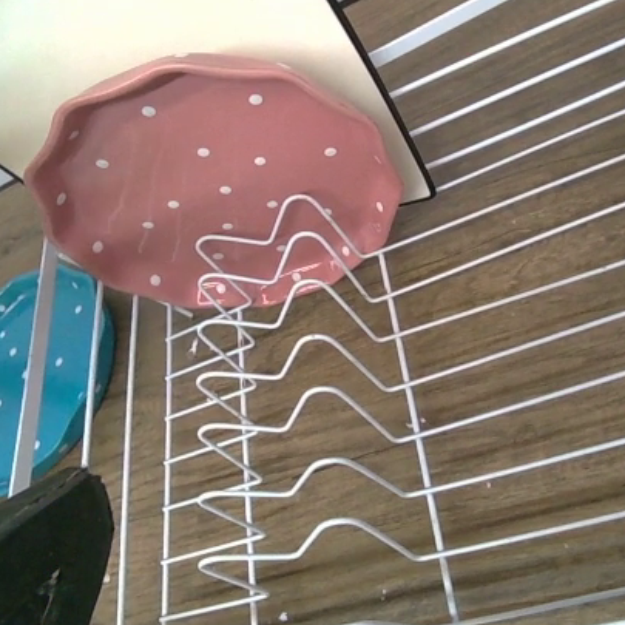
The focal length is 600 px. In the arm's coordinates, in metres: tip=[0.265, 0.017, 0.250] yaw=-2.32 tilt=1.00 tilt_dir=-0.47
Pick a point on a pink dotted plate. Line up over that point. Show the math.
Pink dotted plate: pixel (185, 148)
Where the gripper would land: (583, 582)
Gap right in the image ≈ -0.147 m
Gap up in the image ≈ 0.196 m
Image right, in the arm's axes = (cos(yaw), sin(yaw)) = (cos(-2.32), sin(-2.32)) = (-0.681, -0.732)
Image up, in the arm's axes = (-sin(yaw), cos(yaw)) = (0.732, -0.681)
Move = gap right × image right + gap up × image up = -0.147 × (-0.681, -0.732) + 0.196 × (0.732, -0.681) = (0.244, -0.026) m
Target = tip + move = (0.265, 0.017) + (0.244, -0.026) = (0.509, -0.009) m
Length of the move = √(0.244² + (-0.026)²) = 0.245 m
Lined up before the move (within 0.02 m)? 0.245 ≥ 0.02, so no
